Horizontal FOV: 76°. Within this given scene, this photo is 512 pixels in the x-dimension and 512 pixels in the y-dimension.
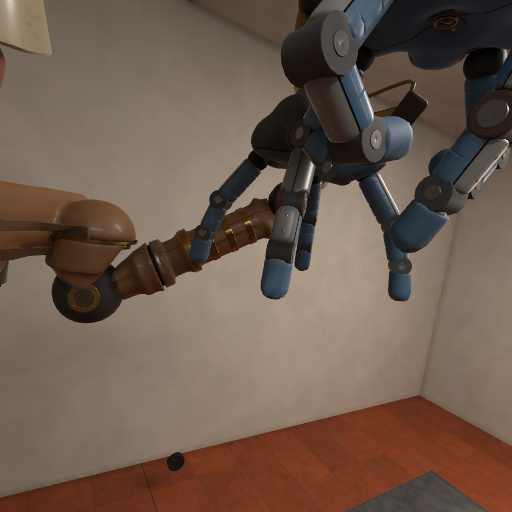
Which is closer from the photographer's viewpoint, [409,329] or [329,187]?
[329,187]

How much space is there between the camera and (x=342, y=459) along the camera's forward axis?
282.3 centimetres

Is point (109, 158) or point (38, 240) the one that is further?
point (109, 158)

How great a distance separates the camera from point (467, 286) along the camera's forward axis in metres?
3.928

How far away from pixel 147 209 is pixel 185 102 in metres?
0.754

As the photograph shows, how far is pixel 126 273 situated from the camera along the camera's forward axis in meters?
0.628

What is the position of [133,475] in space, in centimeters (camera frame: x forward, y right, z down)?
(231.4, -86.0, 154.1)

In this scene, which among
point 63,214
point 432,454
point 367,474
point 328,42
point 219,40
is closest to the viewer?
point 328,42

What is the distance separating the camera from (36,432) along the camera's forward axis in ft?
6.699

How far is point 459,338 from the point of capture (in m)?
3.956

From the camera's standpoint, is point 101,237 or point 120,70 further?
point 120,70

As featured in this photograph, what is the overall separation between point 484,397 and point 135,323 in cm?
383.8

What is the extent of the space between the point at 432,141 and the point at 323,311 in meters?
2.247

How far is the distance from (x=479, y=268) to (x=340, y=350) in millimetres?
1974

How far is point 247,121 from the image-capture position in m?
2.440

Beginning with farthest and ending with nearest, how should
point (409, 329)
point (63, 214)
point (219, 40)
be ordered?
point (409, 329) > point (219, 40) > point (63, 214)

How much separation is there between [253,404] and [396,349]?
77.10 inches

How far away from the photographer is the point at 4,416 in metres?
1.940

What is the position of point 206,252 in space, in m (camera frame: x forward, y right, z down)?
(0.378, -0.057, -0.004)

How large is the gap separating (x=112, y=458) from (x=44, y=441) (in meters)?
0.479

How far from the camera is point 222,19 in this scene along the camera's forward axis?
2226 mm

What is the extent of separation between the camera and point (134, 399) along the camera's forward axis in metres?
2.332

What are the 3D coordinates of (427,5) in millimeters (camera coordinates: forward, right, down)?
(164, 86, -125)
